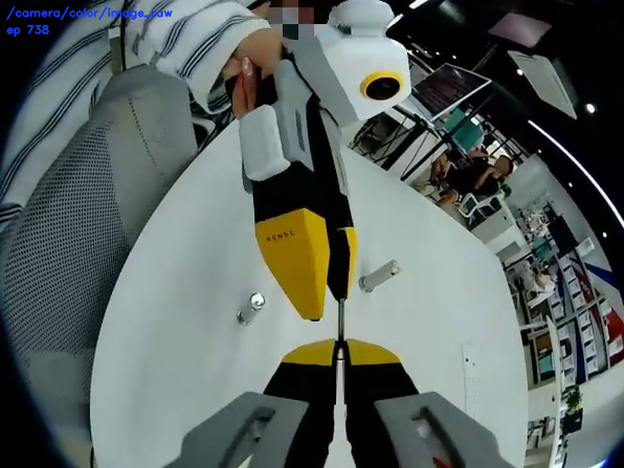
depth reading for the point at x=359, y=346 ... 4 inches.
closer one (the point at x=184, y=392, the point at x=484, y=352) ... The point at x=184, y=392.
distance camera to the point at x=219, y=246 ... 10 inches.
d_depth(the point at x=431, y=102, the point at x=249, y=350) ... 13 inches.
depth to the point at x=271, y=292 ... 10 inches.
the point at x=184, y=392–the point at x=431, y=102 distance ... 32 inches.
